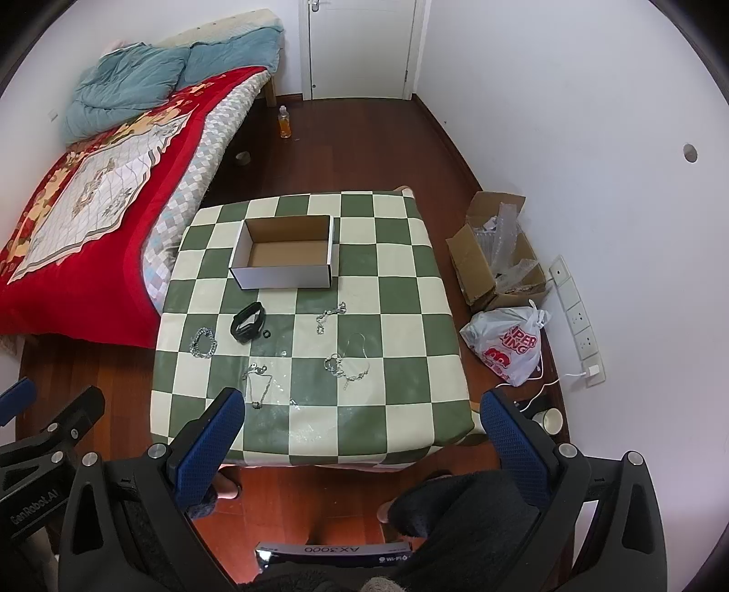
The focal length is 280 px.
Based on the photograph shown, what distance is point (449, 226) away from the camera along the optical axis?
1.219 m

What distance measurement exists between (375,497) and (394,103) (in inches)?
101.29

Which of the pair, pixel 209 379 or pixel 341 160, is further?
pixel 341 160

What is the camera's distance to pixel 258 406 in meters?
0.402

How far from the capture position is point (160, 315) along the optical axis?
56.4 cm

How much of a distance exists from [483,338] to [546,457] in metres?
0.855

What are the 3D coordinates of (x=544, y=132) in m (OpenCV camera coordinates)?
(0.651, -0.633, 0.698)

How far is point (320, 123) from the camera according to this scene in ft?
5.350

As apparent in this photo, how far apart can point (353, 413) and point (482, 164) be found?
1.337 meters

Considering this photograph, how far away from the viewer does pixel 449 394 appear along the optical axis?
1.411ft

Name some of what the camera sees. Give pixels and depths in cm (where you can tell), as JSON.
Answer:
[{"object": "open carton", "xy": [497, 255], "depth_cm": 97.4}, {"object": "black watch band", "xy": [248, 321]}, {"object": "empty white cardboard box", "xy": [283, 277], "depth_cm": 47.4}, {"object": "wall socket strip", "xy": [577, 314], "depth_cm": 71.0}, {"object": "paper cup", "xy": [549, 419], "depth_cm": 70.9}, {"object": "plastic bag", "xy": [510, 342], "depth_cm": 75.6}]

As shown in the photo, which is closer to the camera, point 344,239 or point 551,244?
point 344,239

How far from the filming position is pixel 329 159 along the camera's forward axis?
140.8 centimetres

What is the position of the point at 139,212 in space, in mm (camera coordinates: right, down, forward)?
(-578, -251, 526)

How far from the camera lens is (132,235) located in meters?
0.490

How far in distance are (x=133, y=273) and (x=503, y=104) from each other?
145.7 centimetres

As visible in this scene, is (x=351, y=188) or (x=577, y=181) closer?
(x=577, y=181)

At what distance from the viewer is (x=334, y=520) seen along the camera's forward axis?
2.146 ft
